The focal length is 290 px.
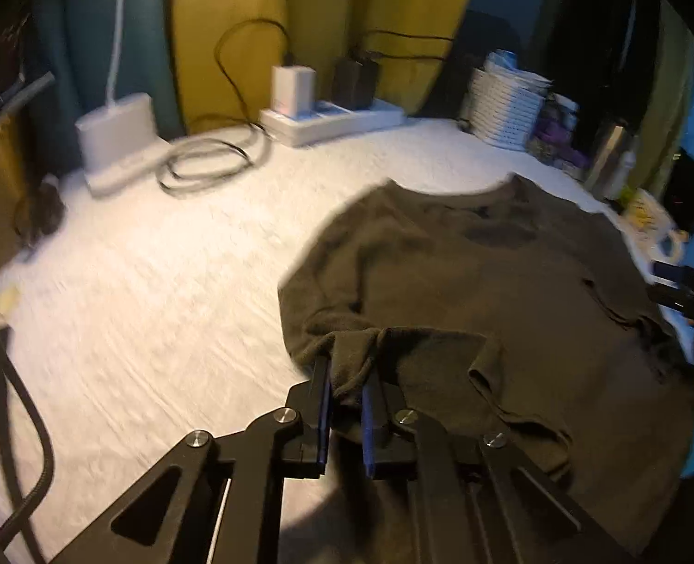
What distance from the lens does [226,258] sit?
170 millimetres

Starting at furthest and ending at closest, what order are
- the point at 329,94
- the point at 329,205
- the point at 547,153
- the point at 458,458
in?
1. the point at 547,153
2. the point at 329,94
3. the point at 329,205
4. the point at 458,458

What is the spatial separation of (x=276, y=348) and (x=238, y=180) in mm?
161

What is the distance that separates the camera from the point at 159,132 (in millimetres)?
255

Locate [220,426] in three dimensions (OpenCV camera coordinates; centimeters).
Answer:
(-5.8, 6.6, 10.9)

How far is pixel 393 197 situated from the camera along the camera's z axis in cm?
21.2

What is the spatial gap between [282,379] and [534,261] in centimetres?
21.2

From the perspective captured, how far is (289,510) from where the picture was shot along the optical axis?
9.1 centimetres

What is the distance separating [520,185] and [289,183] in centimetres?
24.6

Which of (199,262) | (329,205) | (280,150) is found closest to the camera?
(199,262)

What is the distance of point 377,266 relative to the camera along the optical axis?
174 mm

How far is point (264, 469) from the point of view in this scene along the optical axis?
0.176 feet

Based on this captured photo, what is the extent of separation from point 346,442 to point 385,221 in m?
0.143

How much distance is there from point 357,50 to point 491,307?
1.047 ft

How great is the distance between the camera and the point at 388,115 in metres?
0.333

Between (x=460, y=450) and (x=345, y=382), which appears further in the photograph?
(x=345, y=382)

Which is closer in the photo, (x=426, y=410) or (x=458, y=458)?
(x=458, y=458)

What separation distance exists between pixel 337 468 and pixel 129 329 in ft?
0.443

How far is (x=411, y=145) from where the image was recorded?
1.041ft

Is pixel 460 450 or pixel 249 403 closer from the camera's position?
pixel 460 450

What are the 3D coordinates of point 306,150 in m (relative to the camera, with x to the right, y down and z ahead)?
(-0.042, -0.137, 0.273)

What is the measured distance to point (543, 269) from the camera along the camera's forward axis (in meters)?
0.197

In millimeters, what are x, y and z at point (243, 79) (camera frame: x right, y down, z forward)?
(-118, -234, 251)
